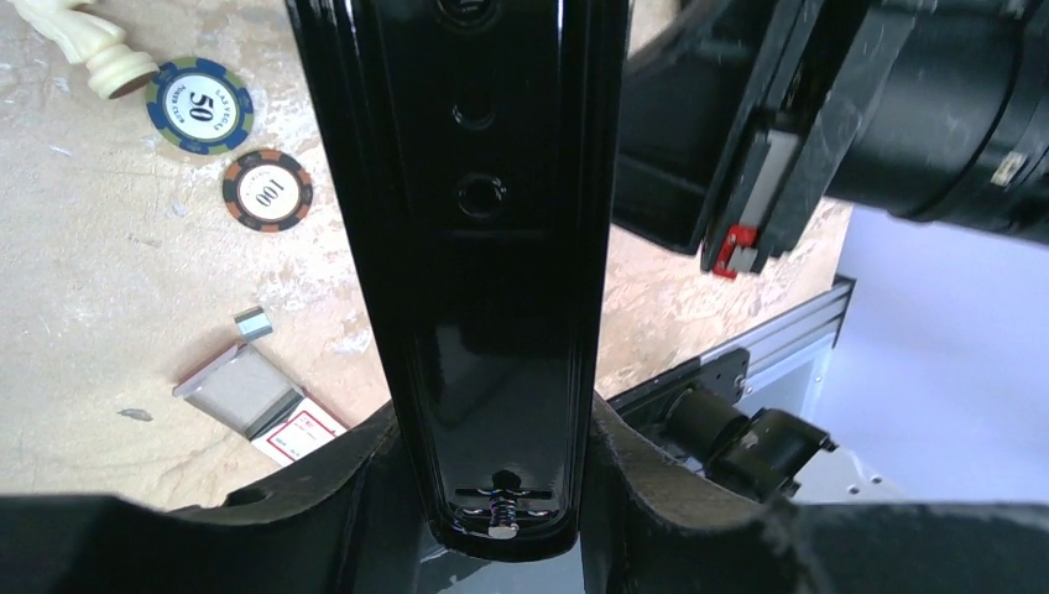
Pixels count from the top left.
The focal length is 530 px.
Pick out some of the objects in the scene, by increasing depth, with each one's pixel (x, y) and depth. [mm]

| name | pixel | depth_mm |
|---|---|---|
| white chess piece | [116, 71] | 193 |
| blue poker chip | [198, 105] | 226 |
| black poker chip | [269, 191] | 255 |
| small gray block | [252, 323] | 277 |
| small open box | [240, 387] | 288 |

